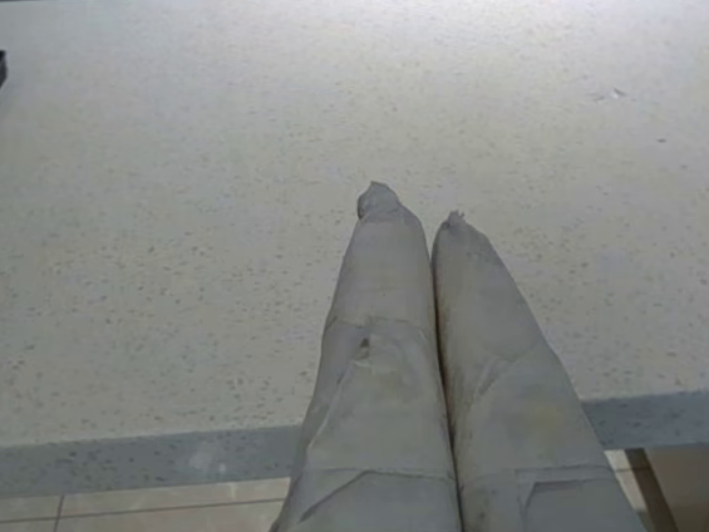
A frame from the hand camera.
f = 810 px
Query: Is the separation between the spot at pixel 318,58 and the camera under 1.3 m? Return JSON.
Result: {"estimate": true}
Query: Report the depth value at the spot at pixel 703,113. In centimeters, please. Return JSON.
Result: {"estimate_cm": 57.2}
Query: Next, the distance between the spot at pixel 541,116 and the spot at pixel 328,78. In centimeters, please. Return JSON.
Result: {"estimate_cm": 17.1}
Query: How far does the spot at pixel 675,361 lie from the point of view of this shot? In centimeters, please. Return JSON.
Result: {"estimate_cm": 37.9}
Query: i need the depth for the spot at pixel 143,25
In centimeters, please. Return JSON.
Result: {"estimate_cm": 74.1}
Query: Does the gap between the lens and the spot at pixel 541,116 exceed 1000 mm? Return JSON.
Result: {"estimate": false}
